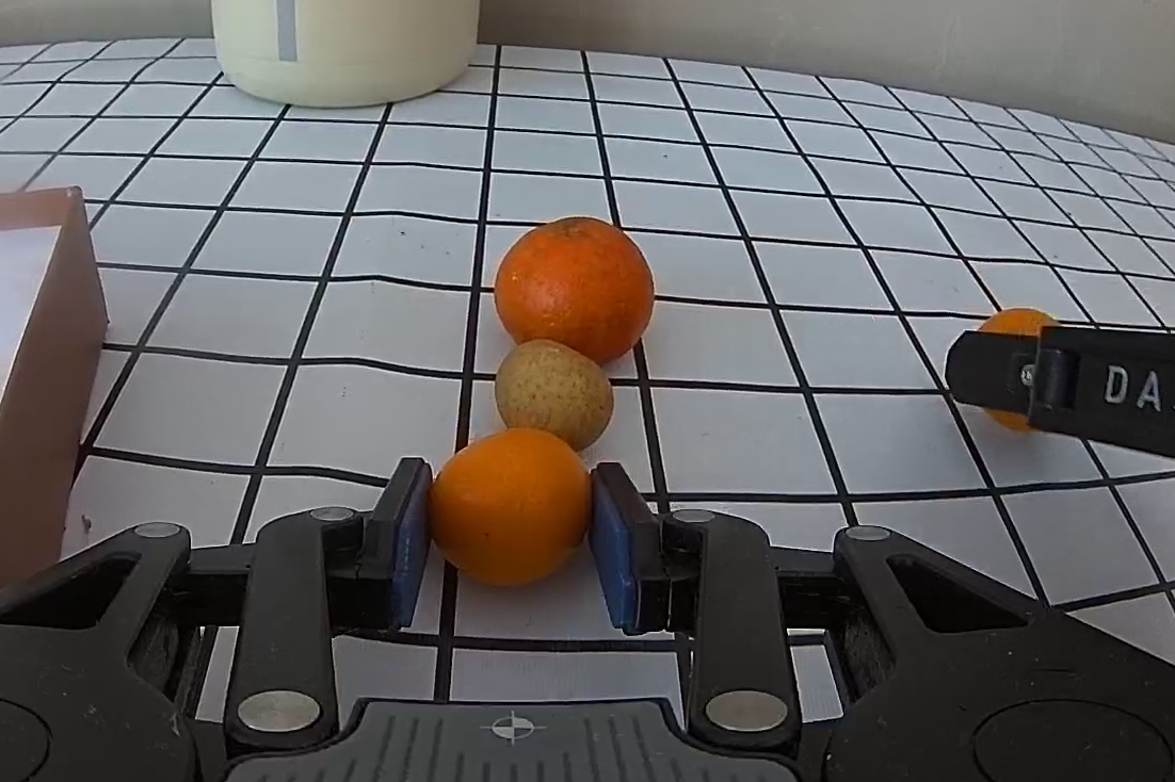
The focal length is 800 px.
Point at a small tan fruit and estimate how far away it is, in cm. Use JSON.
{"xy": [558, 392], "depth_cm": 17.4}
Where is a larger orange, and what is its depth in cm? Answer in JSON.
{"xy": [576, 281], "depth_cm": 19.7}
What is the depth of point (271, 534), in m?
0.093
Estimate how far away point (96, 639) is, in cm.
6.5
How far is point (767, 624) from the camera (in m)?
0.073
